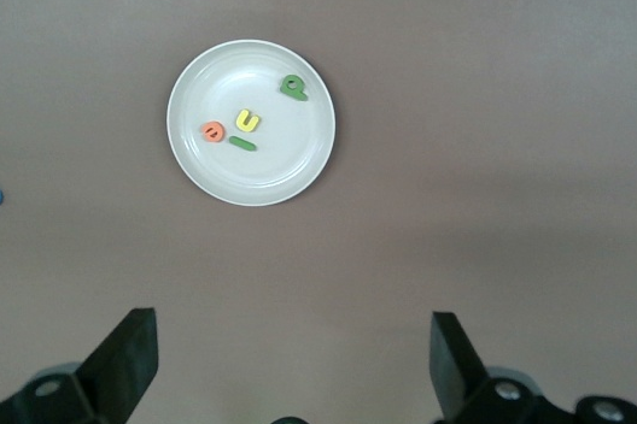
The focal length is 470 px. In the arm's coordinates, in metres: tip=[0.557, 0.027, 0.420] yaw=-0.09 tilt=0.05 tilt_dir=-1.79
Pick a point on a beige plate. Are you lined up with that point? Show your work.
Beige plate: pixel (211, 84)
Spot straight below the gripper: (318, 146)
Error right in the picture ≈ -0.128 m
Error up in the picture ≈ 0.075 m
Picture right, in the arm's axes = (cos(yaw), sin(yaw)) = (cos(-0.09), sin(-0.09)) = (0.996, -0.090)
Picture up, in the arm's axes = (-sin(yaw), cos(yaw)) = (0.090, 0.996)
Move = error right × picture right + error up × picture up = -0.128 × (0.996, -0.090) + 0.075 × (0.090, 0.996) = (-0.121, 0.086) m
Target = tip + move = (0.557, 0.027) + (-0.121, 0.086) = (0.436, 0.113) m
Length of the move = √((-0.121)² + 0.086²) = 0.148 m
Lined up (within 0.02 m)? 0.148 ≥ 0.02, so no
